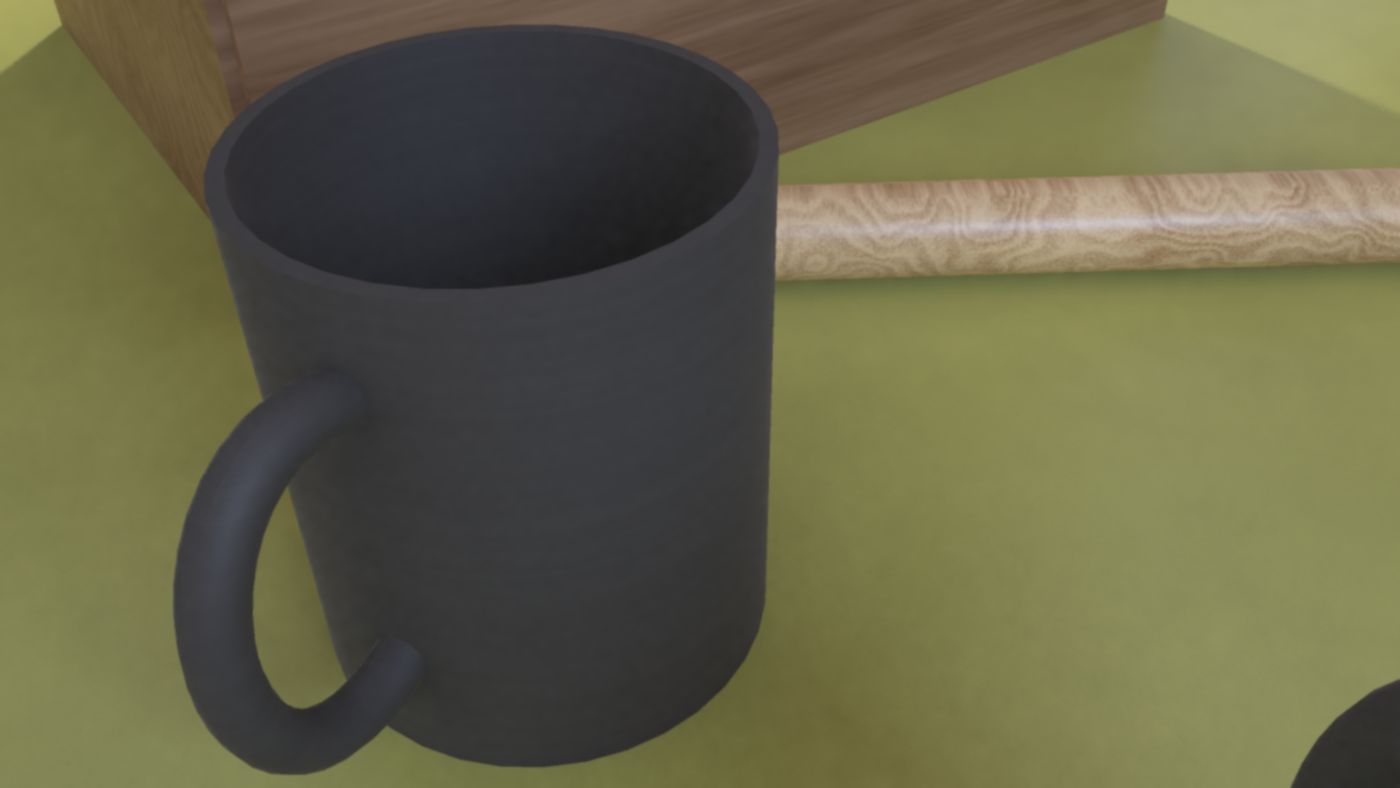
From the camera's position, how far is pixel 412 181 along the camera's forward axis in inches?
9.63

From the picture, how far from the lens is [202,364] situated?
32.3cm

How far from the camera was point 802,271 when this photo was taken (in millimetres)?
337

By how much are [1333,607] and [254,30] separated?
25.7 centimetres

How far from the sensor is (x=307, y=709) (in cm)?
19.9

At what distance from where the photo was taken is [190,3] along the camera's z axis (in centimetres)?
29.4

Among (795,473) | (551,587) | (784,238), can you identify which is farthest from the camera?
(784,238)

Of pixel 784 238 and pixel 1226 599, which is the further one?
pixel 784 238

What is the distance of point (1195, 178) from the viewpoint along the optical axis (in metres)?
0.338

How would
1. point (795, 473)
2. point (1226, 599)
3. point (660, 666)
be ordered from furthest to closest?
point (795, 473) > point (1226, 599) > point (660, 666)

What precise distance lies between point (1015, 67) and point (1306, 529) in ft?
0.727

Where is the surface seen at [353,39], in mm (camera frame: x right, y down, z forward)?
(-80, -82, 303)

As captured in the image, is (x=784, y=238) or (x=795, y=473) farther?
(x=784, y=238)

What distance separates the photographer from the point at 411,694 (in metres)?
0.216

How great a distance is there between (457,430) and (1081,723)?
12.9 cm

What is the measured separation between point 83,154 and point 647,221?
24.4 cm

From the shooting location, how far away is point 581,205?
0.255 meters

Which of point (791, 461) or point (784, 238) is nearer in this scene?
point (791, 461)

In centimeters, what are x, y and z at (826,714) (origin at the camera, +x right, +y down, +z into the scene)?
(2.3, 5.9, 23.9)

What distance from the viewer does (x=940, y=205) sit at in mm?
332

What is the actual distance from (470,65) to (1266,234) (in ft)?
0.695

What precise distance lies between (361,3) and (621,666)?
0.558 ft

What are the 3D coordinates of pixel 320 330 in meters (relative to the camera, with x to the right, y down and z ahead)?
(-0.051, -0.009, 0.177)
